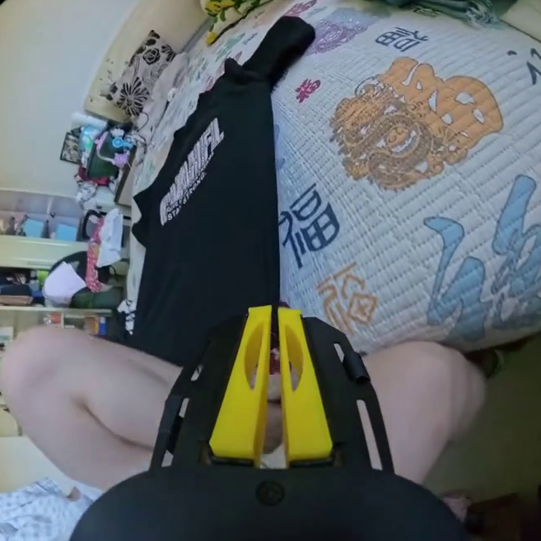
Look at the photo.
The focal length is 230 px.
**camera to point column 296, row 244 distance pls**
30.3 centimeters

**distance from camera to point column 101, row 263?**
145.8 centimeters

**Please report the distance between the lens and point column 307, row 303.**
27.4 centimeters

